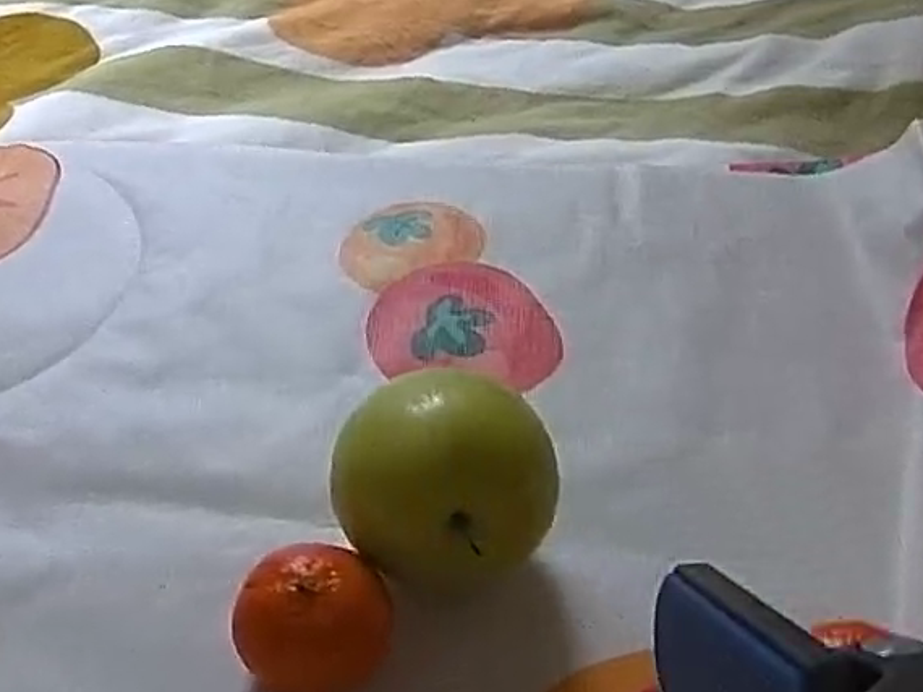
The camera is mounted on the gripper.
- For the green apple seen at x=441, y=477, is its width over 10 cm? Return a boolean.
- false
